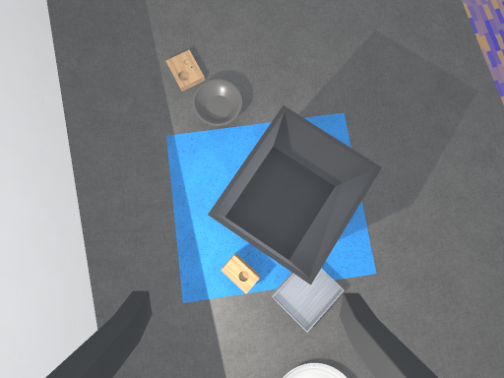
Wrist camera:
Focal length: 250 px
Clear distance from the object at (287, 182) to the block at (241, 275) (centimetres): 4.5
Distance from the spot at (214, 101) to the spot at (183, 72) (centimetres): 10.8
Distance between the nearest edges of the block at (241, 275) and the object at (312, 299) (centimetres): 5.0
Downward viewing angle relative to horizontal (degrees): 82
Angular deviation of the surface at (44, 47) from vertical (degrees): 0
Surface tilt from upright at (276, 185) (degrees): 90
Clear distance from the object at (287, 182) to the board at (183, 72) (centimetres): 23.0
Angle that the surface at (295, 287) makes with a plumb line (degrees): 90
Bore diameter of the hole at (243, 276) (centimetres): 2.1
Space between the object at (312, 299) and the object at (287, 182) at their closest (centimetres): 1.5
